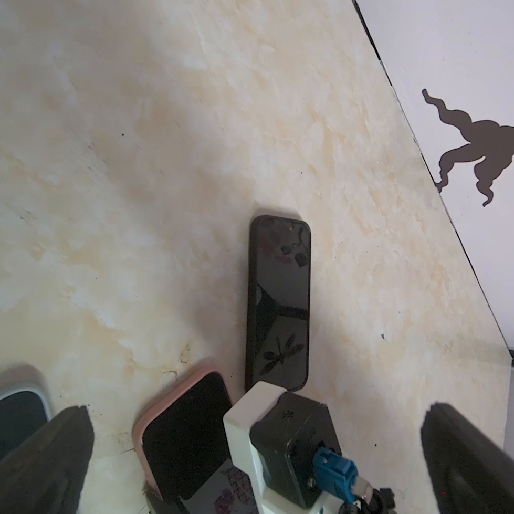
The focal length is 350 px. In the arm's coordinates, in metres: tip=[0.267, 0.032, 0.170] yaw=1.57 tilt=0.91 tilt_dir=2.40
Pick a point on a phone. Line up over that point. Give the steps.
Phone: pixel (278, 235)
Going straight down, the gripper lands at: (76, 350)
Error right in the image ~ 0.165 m
Error up in the image ~ 0.078 m
Image right, in the arm's axes = (cos(yaw), sin(yaw)) = (cos(1.57), sin(1.57)) = (0.001, 1.000)
Image up, in the arm's axes = (-sin(yaw), cos(yaw)) = (-1.000, 0.001)
Move = error right * image right + error up * image up = 0.165 * (0.001, 1.000) + 0.078 * (-1.000, 0.001) = (-0.078, 0.165) m
Goal = tip + move = (0.267, 0.032) + (-0.078, 0.165) = (0.189, 0.197) m
Length of the move = sqrt((-0.078)**2 + 0.165**2) = 0.183 m
Lined up to begin with (within 0.02 m)? 0.183 >= 0.02, so no
